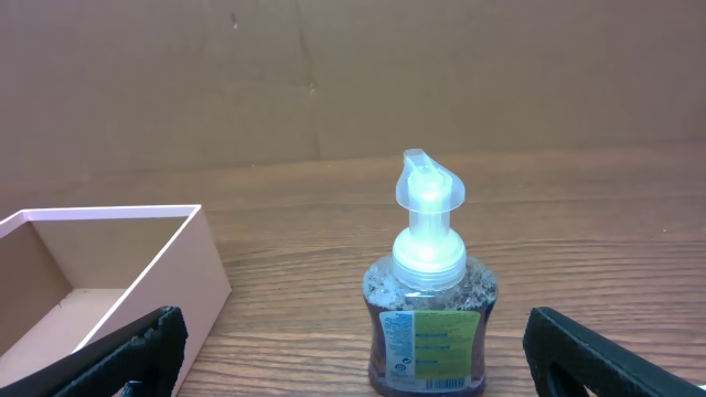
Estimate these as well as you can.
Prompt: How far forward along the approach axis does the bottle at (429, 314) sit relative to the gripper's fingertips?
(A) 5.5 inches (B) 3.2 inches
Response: B

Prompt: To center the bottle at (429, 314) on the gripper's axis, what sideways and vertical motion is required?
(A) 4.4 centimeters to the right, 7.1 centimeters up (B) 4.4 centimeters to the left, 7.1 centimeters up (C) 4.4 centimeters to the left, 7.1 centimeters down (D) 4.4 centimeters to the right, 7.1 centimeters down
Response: D

